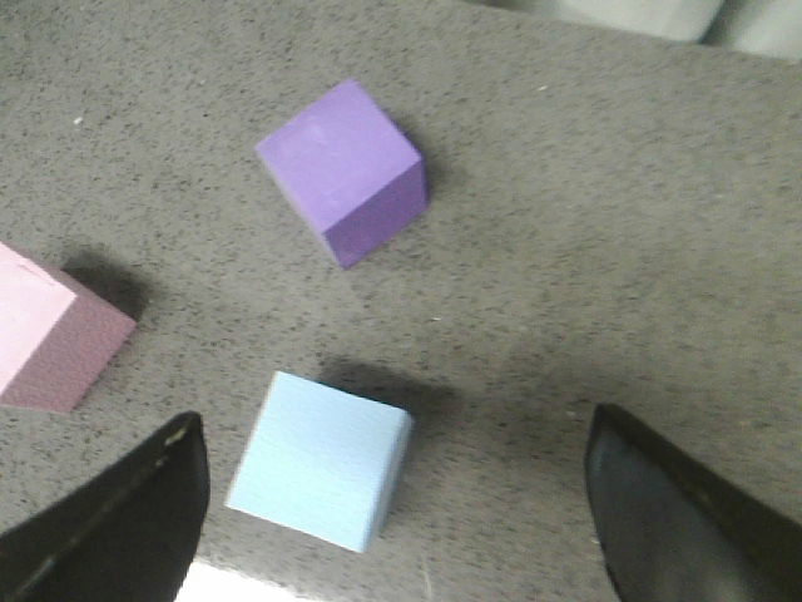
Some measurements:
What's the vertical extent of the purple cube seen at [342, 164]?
Its top is 2.4 in up.
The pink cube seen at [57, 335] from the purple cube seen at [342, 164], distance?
Roughly 6.1 in.
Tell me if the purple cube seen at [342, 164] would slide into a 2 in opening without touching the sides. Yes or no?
no
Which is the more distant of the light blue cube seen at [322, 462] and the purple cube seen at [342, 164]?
The purple cube is deeper.
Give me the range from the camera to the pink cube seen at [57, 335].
About 11.4 in.
